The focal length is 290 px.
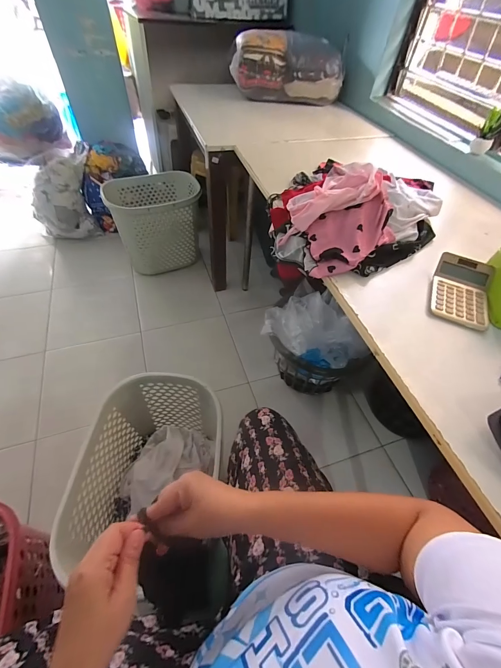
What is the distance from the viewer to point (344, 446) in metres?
1.078

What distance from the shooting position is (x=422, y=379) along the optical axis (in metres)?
0.488

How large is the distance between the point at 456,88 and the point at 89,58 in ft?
5.860

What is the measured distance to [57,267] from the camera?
1671 mm

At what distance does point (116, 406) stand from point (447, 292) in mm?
825

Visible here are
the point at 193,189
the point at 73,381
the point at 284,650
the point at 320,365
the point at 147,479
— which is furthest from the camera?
the point at 193,189

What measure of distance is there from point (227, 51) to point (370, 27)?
71.1 centimetres

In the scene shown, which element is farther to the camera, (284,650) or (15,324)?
(15,324)

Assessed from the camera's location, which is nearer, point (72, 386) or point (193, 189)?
point (72, 386)

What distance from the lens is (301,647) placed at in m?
0.228

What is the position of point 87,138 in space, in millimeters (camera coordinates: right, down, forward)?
(-976, -1168, 1755)

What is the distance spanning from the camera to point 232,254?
5.049 ft

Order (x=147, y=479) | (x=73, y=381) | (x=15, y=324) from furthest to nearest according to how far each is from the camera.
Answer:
1. (x=15, y=324)
2. (x=73, y=381)
3. (x=147, y=479)

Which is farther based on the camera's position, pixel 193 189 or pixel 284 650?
pixel 193 189

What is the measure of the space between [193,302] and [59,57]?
4.764 ft

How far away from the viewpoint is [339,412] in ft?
3.830

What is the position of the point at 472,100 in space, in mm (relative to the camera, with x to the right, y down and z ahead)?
(849, -891, 1121)

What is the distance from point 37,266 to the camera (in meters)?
1.692

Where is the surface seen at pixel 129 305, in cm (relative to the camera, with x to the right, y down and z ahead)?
(-60.8, -14.5, 147.7)

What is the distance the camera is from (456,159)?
1.011 metres

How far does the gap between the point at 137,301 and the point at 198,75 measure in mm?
1273

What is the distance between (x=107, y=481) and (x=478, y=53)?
2.028 m

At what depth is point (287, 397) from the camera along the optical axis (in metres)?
1.197
